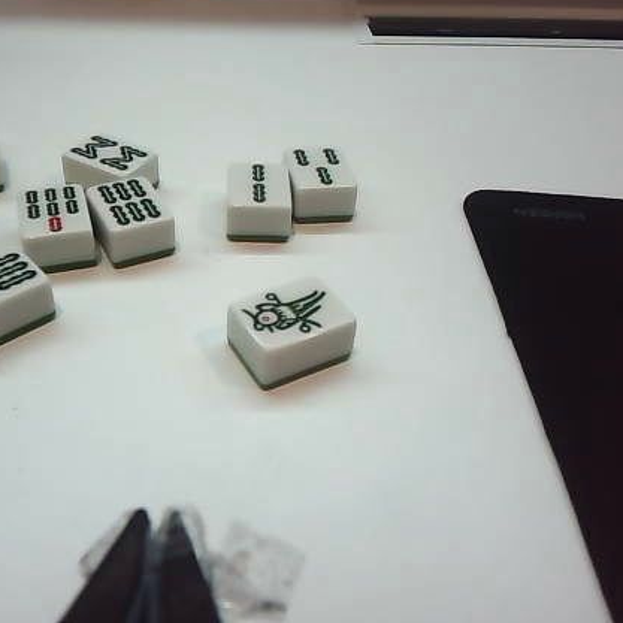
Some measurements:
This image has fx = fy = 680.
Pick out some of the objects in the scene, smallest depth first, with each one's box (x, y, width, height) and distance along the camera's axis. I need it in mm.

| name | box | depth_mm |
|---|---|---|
| white mahjong tile | [227, 278, 129, 112] | 262 |
| white mahjong tile | [18, 184, 81, 88] | 314 |
| white mahjong tile | [87, 178, 88, 89] | 319 |
| white mahjong tile | [227, 163, 66, 79] | 339 |
| white mahjong tile | [285, 148, 72, 75] | 349 |
| white mahjong tile | [61, 134, 99, 53] | 365 |

